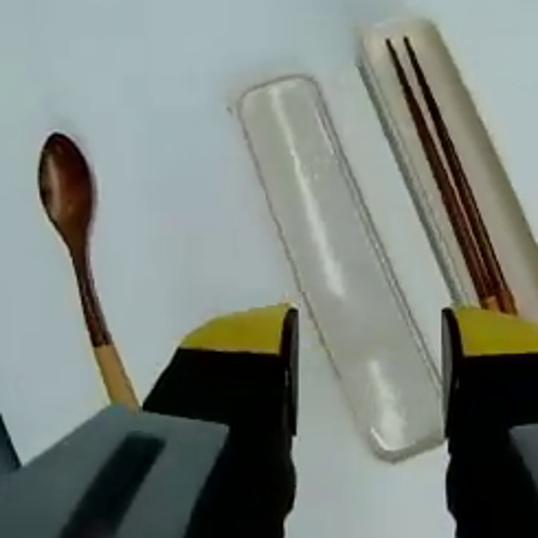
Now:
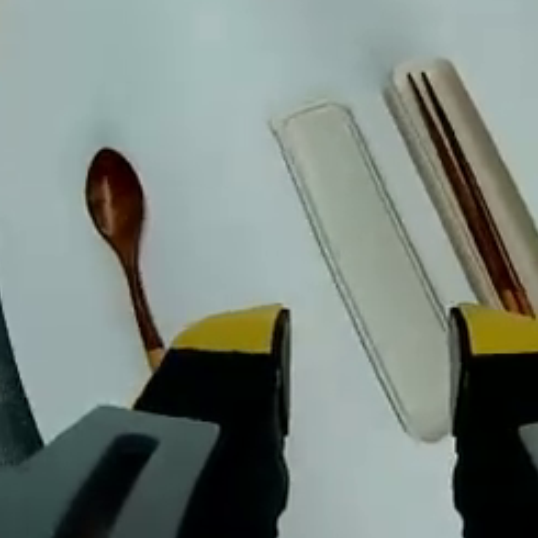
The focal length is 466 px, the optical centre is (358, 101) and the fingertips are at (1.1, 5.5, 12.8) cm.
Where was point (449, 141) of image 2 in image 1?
[431, 118]
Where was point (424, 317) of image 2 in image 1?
[389, 314]
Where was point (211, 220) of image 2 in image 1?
[162, 208]
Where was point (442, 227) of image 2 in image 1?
[416, 214]
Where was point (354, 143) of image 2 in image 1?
[320, 121]
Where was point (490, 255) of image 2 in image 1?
[472, 247]
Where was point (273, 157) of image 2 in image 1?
[230, 137]
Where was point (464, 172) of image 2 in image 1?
[447, 154]
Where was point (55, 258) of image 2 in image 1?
[12, 248]
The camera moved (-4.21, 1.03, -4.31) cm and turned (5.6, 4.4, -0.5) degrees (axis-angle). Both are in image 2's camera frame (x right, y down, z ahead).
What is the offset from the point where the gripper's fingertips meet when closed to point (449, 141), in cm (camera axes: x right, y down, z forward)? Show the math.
Same point in image 1: (431, 118)
Lens distortion: small
With the camera's turn undone = (431, 118) rotated by (-5.6, -4.4, 0.5) degrees = (395, 164)
Disparity in x = 395 − 449 = -54 px
Pixels from centre = 395 − 358 = 37 px
Depth = (focal length × move right − pixels from centre × move ahead) / disparity = (466 × (-4.21) − 37 × (-4.31)) / (-54) = (-1961.86 − (-159.47)) / (-54) = -1802.39 / (-54) = 33.4 cm
Right of the camera = (x − centre x) × depth / focal length = (449 − 358) × 33.4 / 466 = 6.5 cm
Down from the camera = (y − centre y) × depth / focal length = (141 − 101) × 33.4 / 466 = 2.9 cm
From the fingertips = (right, down, depth) − fingertips = (6.5, 2.9, 33.4) − (1.1, 5.5, 12.8) = (5.4, -2.6, 20.6) cm
Between the fingers? no
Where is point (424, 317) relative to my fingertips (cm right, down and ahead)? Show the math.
Same point in image 1: (389, 314)
Lens distortion: large, but it has little effect on this depth
With the camera's turn undone = (389, 314) rotated by (-5.6, -4.4, 0.5) degrees = (352, 371)
Disparity in x = 352 − 424 = -72 px
Pixels from centre = 352 − 358 = -6 px
Depth = (focal length × move right − pixels from centre × move ahead) / disparity = (466 × (-4.21) − (-6) × (-4.31)) / (-72) = (-1961.86 − 25.86) / (-72) = -1987.72 / (-72) = 27.6 cm
Right of the camera ≈ 4.3 cm
Down from the camera ≈ 14.0 cm
From the fingertips = (right, down, depth) − fingertips = (4.3, 14.0, 27.6) − (1.1, 5.5, 12.8) = (3.2, 8.5, 14.8) cm
Between the fingers? no
